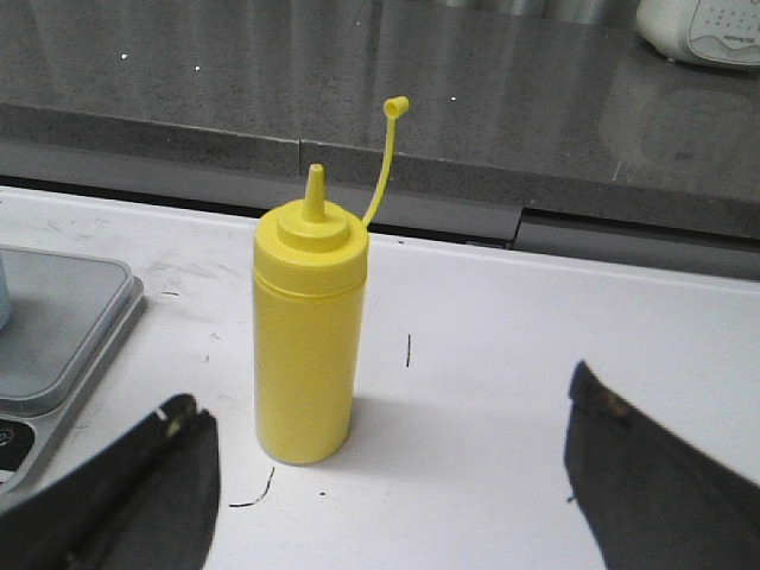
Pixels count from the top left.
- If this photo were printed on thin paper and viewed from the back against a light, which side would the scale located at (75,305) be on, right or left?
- Right
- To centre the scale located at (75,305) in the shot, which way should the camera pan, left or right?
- Left
